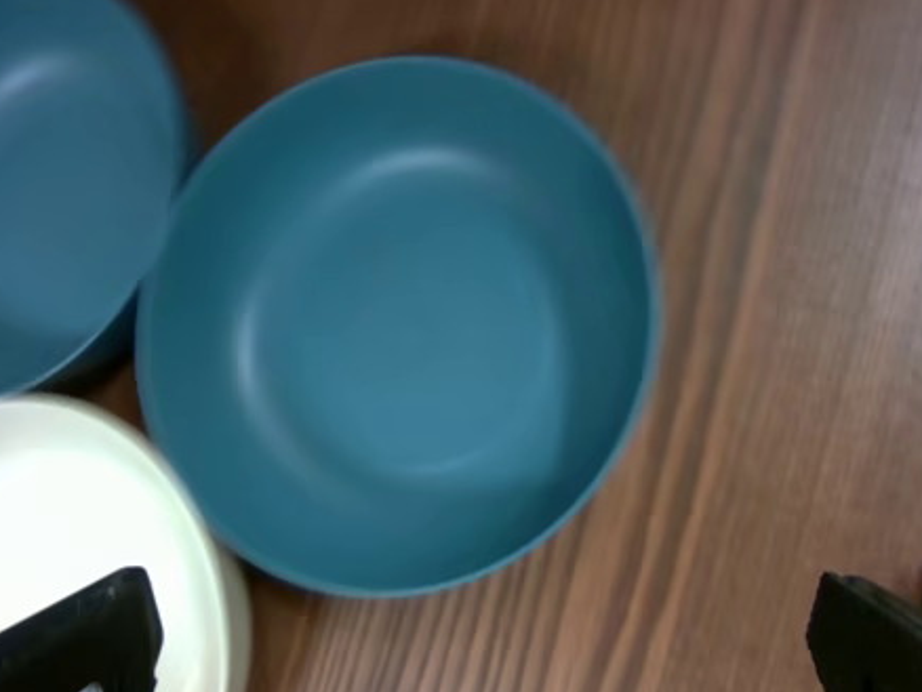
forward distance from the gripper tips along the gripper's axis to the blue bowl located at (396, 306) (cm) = 21
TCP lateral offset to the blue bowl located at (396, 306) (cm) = left 5
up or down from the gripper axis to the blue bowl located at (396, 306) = down
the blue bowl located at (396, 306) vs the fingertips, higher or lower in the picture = higher
